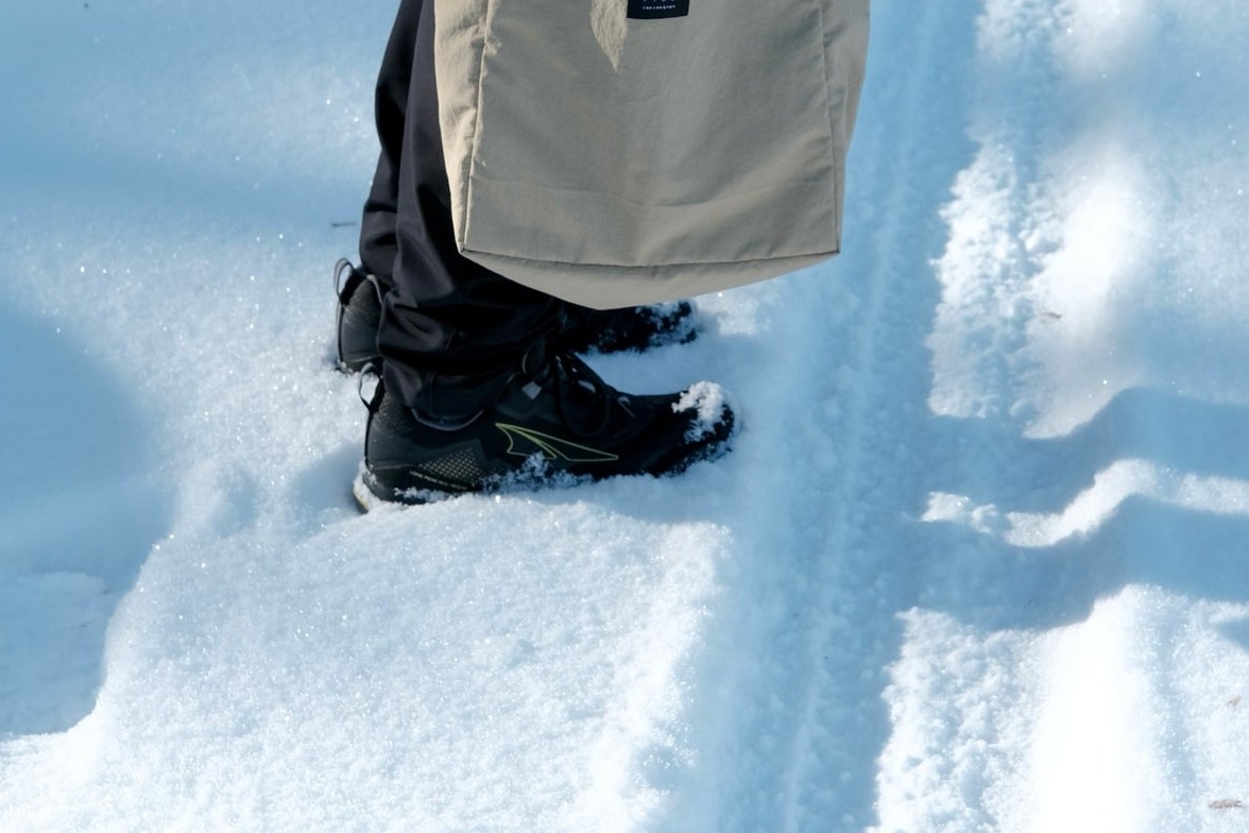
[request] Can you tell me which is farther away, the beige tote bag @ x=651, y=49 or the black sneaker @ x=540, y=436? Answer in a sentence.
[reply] The black sneaker is more distant.
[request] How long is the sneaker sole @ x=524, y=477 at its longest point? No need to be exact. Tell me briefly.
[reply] About 0.3 m, I think.
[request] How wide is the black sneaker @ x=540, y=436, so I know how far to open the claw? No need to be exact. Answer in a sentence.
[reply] My estimate is 0.1 m.
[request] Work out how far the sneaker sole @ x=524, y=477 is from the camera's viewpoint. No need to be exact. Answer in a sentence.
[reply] I'd estimate 1.9 m.
